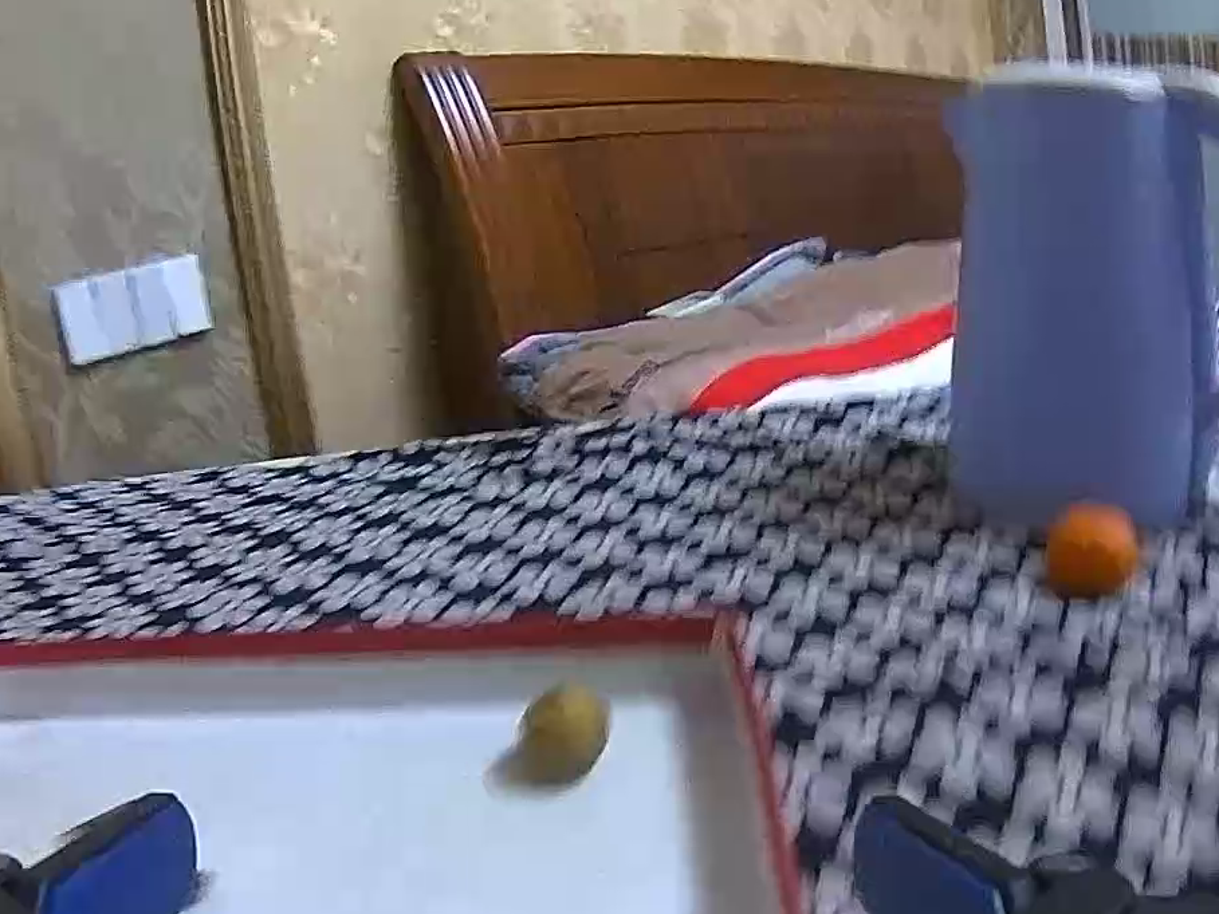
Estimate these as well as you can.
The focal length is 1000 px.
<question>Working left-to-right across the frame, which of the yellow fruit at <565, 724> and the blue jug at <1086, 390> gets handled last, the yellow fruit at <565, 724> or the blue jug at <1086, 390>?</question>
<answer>the blue jug</answer>
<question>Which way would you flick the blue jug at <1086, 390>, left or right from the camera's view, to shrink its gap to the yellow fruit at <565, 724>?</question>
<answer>left</answer>
